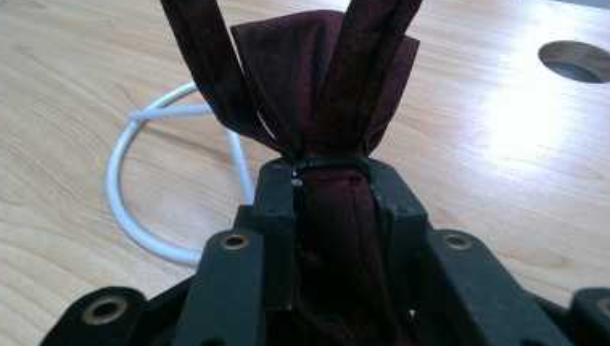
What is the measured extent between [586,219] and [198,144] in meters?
0.192

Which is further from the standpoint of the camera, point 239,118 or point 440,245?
point 239,118

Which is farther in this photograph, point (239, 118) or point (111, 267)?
point (111, 267)

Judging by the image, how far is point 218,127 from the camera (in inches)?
7.85

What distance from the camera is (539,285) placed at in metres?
0.141

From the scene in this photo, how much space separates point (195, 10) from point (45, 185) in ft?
0.508

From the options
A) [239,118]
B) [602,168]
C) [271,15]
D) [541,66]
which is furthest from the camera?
[271,15]

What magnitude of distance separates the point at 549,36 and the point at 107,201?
0.993 feet

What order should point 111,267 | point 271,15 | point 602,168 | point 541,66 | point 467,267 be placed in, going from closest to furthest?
point 467,267
point 111,267
point 602,168
point 541,66
point 271,15

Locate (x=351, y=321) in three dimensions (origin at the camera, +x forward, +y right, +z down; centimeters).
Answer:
(7.9, 1.1, 3.3)

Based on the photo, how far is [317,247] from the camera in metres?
0.084

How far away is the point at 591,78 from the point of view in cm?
22.8

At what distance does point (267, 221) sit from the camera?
7.2cm

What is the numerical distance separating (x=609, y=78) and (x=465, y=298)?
255 mm

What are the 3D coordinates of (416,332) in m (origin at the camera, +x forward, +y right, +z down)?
(0.075, 0.024, 0.034)

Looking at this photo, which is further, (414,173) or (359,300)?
(414,173)

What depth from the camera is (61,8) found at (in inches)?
12.16

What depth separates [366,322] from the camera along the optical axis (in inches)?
3.11

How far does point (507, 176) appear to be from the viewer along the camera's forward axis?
0.178m

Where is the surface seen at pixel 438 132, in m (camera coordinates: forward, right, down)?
(0.197, 0.075, -0.022)

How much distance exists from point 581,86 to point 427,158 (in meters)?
0.120

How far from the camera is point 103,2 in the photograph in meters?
0.314

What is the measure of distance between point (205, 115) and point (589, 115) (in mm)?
223
